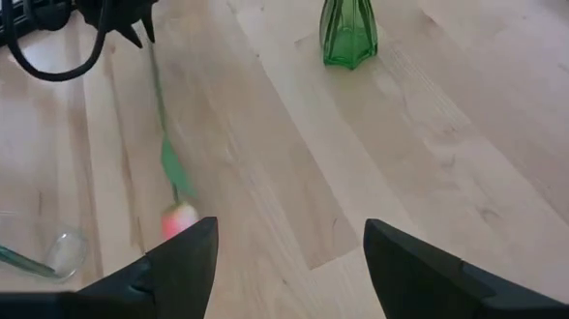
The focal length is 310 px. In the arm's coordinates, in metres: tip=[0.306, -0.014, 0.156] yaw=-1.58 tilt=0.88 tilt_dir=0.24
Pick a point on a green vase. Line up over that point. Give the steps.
Green vase: at (349, 35)
Going straight down, the gripper lands at: (338, 293)
Error right in the picture: about 0.043 m
Error up in the picture: about 0.249 m
Picture right, in the arm's axes = (cos(yaw), sin(yaw)) = (cos(-1.58), sin(-1.58)) = (-0.009, -1.000)
Picture up, in the arm's axes = (-sin(yaw), cos(yaw)) = (1.000, -0.009)
Move = error right * picture right + error up * picture up = 0.043 * (-0.009, -1.000) + 0.249 * (1.000, -0.009) = (0.249, -0.045) m
Goal = tip + move = (0.306, -0.014) + (0.249, -0.045) = (0.555, -0.059) m
Distance to move = sqrt(0.249^2 + (-0.045)^2) = 0.253 m
Already lined up (within 0.02 m)? 0.253 >= 0.02, so no
